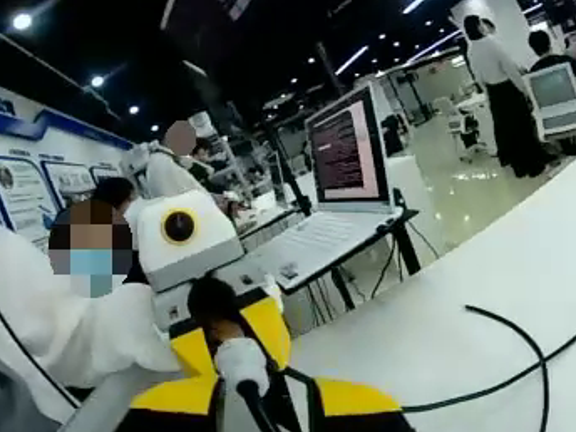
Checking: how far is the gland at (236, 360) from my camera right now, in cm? Its depth is about 14.2cm.
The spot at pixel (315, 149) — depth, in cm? Approximately 90.2cm.
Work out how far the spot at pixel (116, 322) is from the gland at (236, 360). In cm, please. About 21.0cm, straight-line.
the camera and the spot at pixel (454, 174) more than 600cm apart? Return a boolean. false
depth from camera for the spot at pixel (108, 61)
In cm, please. The spot at pixel (108, 61) sits about 322.0cm away.
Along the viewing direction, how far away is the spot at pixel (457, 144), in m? I'd estimate 4.479m.
